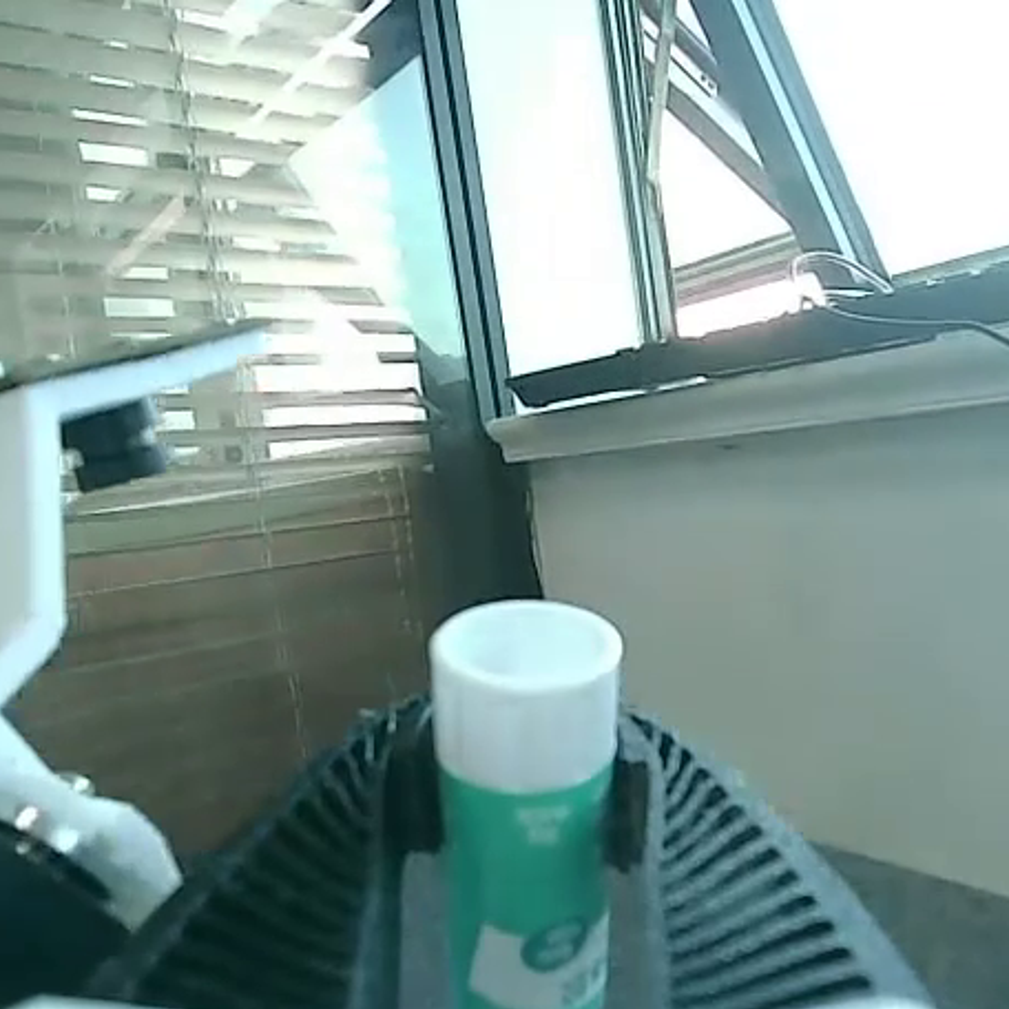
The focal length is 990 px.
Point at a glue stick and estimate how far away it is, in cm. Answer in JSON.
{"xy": [523, 888], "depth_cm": 11.5}
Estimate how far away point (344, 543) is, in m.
0.63
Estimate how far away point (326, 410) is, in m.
0.62
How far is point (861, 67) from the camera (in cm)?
72.7
